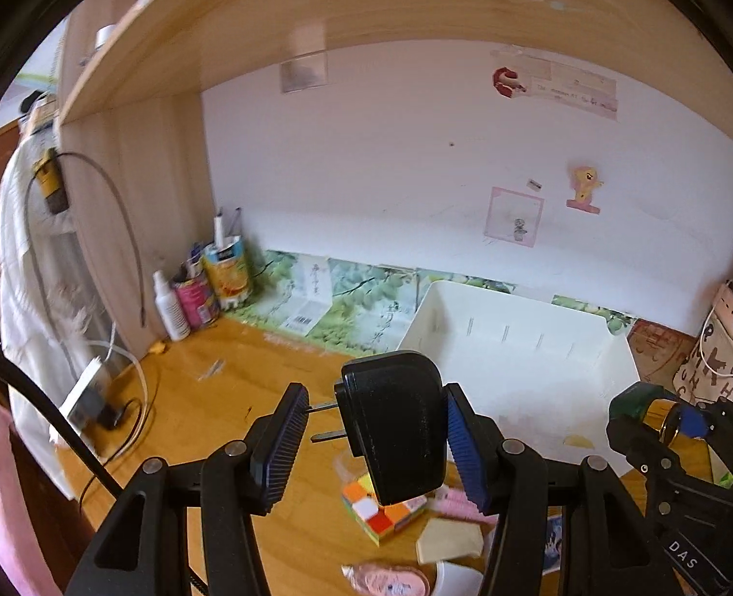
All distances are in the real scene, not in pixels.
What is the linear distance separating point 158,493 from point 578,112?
1.498ft

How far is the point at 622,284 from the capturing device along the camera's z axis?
0.313 meters

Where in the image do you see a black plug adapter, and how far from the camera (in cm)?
(396, 420), 9.8 cm

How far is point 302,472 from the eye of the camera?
0.921 feet

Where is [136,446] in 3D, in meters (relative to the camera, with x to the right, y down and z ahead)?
(-0.321, 0.198, 0.282)

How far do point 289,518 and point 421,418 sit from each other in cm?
24.3

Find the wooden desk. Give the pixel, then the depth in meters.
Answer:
(201,401), 0.361 meters

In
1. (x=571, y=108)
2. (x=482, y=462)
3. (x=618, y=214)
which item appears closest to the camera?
(x=482, y=462)

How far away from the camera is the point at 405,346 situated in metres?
0.342

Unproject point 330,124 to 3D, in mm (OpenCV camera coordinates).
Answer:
(-53, -255, 382)

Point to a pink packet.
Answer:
[390, 580]

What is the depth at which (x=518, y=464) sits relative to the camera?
62mm

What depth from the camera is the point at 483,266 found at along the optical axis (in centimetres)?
40.2

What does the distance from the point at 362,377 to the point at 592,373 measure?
1.484 feet

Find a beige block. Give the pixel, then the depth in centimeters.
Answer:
[448, 542], 18.8 centimeters

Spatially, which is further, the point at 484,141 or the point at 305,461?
the point at 484,141

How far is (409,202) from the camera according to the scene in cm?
40.2

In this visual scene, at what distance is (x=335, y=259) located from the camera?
496 millimetres

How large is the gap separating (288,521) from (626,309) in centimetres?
52.8

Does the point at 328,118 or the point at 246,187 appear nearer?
the point at 328,118

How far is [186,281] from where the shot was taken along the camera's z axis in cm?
45.9
